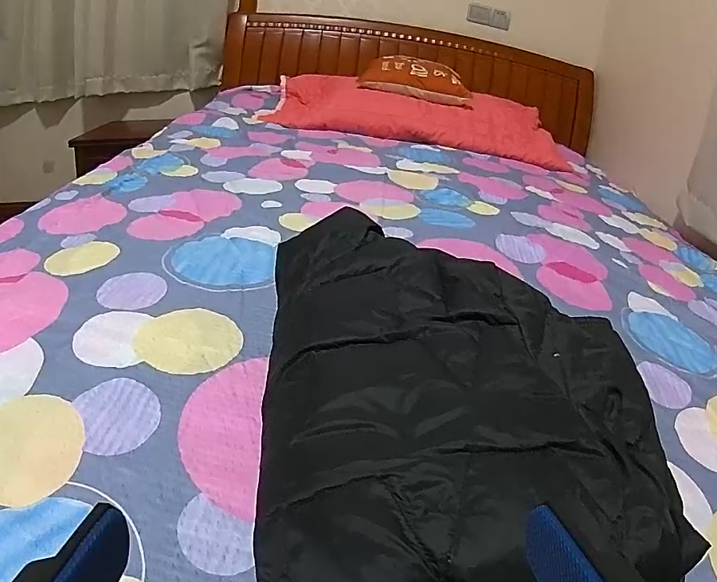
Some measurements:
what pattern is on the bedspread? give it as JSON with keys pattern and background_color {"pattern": "multicolored circles", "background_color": "grey-blue"}
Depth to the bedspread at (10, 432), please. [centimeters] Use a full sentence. Measured from the camera, the bedspread at (10, 432) is 28.3 cm away.
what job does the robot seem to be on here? folding clothing
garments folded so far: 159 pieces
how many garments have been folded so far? 159 pieces
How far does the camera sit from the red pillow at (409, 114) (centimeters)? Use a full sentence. Seen from the camera, the red pillow at (409, 114) lies at a depth of 140.0 cm.
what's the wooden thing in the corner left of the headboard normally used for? It's a nightstand, used for keeping things like a lamp or phone within reach of the bed.
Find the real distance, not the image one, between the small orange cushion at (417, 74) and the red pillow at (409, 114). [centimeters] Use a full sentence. From the small orange cushion at (417, 74) to the red pillow at (409, 114) it is 16.0 cm.
